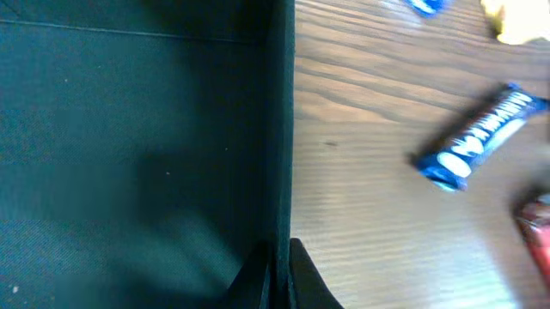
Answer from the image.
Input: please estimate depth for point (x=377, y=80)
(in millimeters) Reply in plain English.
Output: It's roughly 224 mm from the lens.
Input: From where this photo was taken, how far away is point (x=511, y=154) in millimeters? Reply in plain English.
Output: 264 mm or so.
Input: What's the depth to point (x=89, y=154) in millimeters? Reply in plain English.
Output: About 133 mm from the camera.
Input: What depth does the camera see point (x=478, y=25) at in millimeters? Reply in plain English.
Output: Around 273 mm.
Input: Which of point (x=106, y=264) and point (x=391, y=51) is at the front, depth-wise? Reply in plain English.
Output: Point (x=106, y=264), I think.
